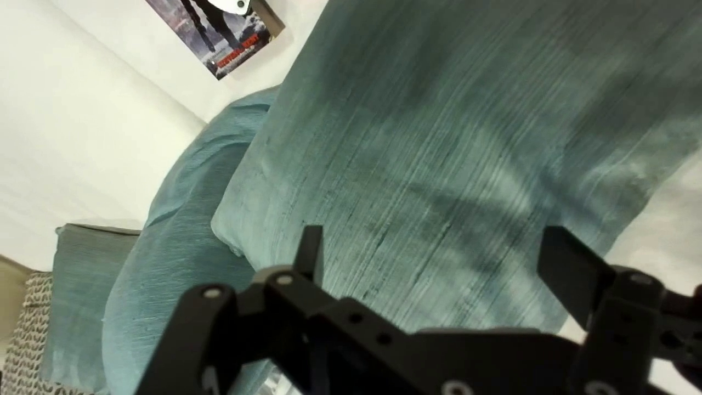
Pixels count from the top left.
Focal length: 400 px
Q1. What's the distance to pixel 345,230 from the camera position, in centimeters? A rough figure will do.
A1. 27 centimeters

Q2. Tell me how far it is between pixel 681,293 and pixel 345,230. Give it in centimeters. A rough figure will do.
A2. 20 centimeters

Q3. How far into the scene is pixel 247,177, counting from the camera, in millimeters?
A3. 353 millimeters

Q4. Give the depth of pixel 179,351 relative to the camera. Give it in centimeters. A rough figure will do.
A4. 9 centimeters

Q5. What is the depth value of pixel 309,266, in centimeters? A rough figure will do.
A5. 13 centimeters

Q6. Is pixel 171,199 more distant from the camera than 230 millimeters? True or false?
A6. True

